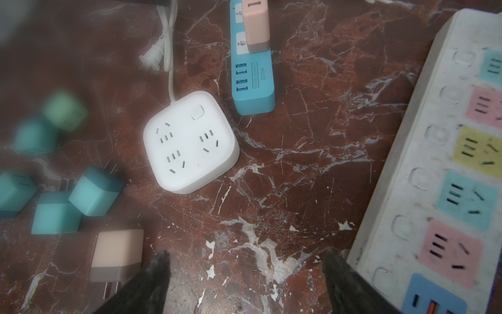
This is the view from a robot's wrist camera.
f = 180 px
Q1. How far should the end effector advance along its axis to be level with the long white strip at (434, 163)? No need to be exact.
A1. About 7 cm.

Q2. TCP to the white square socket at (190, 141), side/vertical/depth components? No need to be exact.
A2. 6 cm left, 1 cm up, 12 cm forward.

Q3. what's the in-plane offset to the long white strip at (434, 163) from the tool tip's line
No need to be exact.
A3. 16 cm right, 2 cm up.

